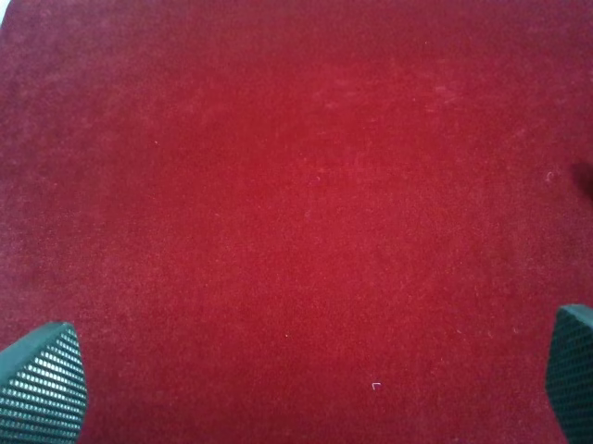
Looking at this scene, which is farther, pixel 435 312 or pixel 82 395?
pixel 435 312

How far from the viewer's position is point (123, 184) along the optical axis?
450 millimetres

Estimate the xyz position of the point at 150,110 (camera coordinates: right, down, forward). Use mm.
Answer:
(-129, -98, 493)

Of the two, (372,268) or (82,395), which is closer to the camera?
(82,395)

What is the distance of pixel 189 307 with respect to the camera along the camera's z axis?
1.279 feet

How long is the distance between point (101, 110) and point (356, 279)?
0.27m

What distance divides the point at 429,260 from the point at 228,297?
14.4 cm

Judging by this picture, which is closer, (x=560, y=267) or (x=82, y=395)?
(x=82, y=395)

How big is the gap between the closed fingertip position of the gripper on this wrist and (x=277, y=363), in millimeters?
254

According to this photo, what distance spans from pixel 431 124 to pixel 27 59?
0.38 m

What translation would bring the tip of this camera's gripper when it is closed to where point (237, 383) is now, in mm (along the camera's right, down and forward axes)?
(-43, 74, 240)

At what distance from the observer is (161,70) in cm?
52.0

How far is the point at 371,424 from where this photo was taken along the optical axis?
0.34 m

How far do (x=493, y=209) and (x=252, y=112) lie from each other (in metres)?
0.21

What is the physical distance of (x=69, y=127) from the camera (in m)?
0.49

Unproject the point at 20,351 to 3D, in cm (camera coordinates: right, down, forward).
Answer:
(-4.9, 2.3, 10.1)

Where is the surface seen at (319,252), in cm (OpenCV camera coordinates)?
(1.4, 2.2, 40.9)

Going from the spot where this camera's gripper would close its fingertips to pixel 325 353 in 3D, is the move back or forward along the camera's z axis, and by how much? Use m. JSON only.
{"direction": "forward", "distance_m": 0.248}

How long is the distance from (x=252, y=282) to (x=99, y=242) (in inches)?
4.73

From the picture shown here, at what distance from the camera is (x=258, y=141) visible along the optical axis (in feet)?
1.54

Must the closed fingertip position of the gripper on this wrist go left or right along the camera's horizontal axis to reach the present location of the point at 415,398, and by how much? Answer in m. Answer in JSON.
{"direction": "right", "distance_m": 0.068}

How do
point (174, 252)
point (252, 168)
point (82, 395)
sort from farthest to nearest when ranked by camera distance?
point (252, 168)
point (174, 252)
point (82, 395)

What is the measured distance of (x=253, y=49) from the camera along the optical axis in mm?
532

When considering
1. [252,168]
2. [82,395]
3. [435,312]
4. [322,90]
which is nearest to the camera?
[82,395]

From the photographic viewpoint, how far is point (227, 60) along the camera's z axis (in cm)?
52.5

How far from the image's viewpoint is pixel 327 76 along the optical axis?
1.670 ft

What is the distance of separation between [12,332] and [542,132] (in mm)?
425
